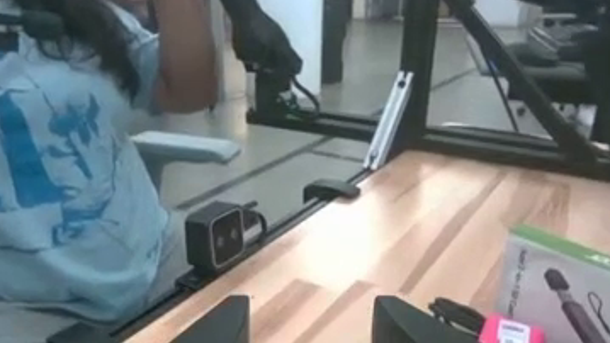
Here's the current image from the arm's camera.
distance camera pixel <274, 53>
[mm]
888 millimetres.
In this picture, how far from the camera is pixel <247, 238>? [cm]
49.4 centimetres.
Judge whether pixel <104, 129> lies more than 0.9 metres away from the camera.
No.
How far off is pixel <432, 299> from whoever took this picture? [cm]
43.7 centimetres.
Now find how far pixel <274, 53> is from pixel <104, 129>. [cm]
37.3 centimetres.
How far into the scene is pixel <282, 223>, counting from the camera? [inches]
22.1 inches.
